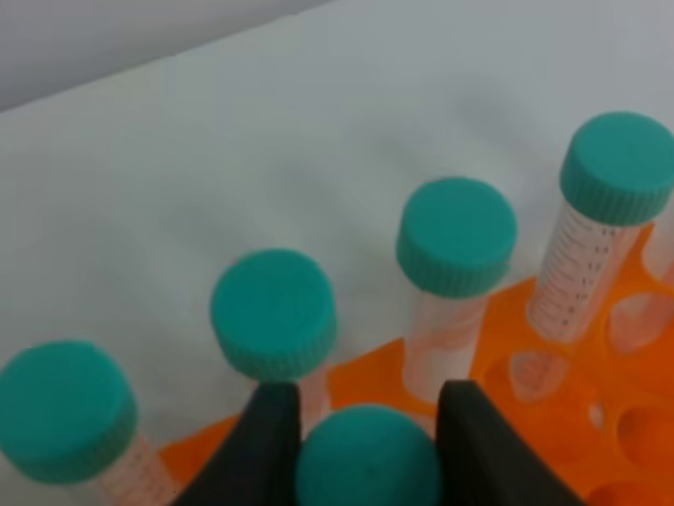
Operator: How far does the spot at <219, 102> sit from the test tube at pixel <366, 480>?
A) 9.6 inches B) 4.5 inches
Robot: A
Operator: How far does the spot at <304, 272> sit from the spot at <422, 201>?
A) 2.3 inches B) 0.5 inches C) 5.0 inches D) 1.1 inches
Robot: D
Operator: How far does the spot at <51, 65> sit from the spot at <117, 220>?
A) 3.5 inches B) 4.9 inches
Robot: A
Operator: How far does the spot at <221, 374> sit from the spot at <529, 8>?
A) 8.8 inches B) 6.3 inches
Robot: A
Operator: Along the viewing direction, how far away is the test tube at pixel <366, 480>?
A) 4.1 inches B) 7.8 inches C) 15.1 inches
Robot: A
